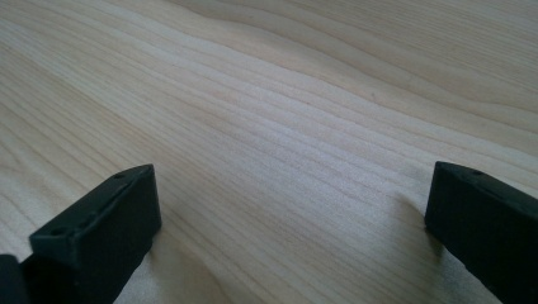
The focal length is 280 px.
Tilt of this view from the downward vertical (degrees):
27 degrees
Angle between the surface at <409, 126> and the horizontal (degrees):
0 degrees
